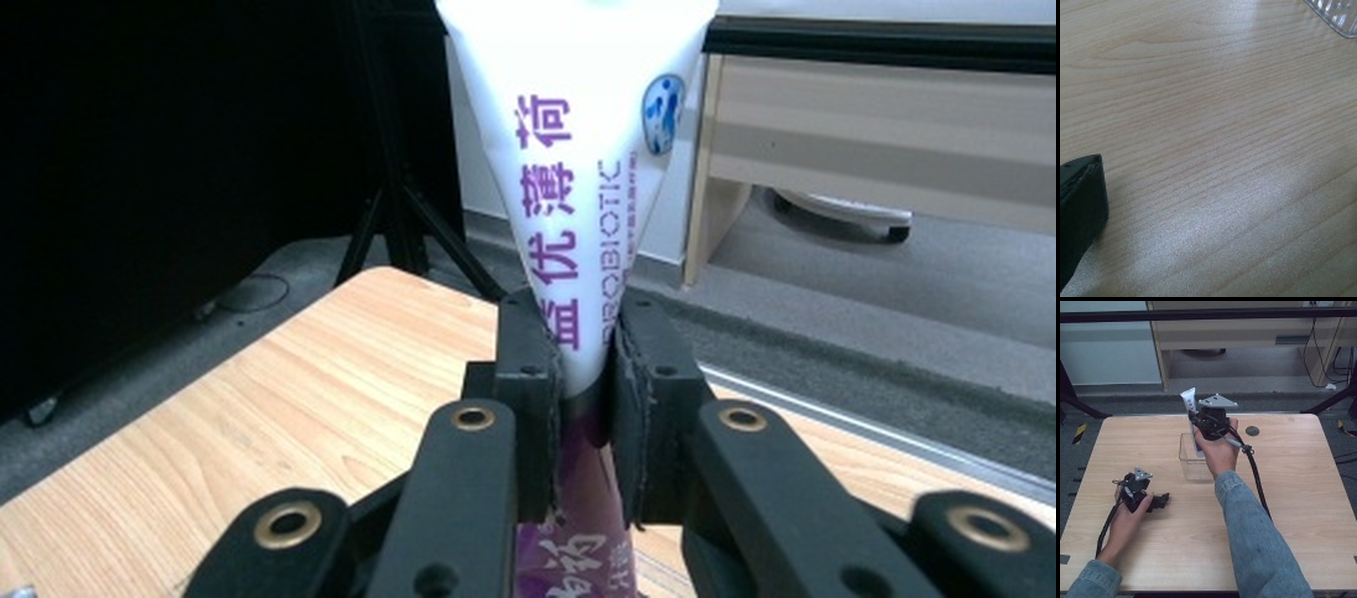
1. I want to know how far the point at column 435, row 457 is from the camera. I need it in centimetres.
6.3
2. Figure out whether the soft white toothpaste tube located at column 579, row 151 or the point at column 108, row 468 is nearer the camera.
soft white toothpaste tube located at column 579, row 151
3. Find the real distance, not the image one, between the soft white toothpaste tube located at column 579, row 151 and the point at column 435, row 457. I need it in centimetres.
4.5
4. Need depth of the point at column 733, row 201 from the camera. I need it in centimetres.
161.5
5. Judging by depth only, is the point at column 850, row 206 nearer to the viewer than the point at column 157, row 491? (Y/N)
N
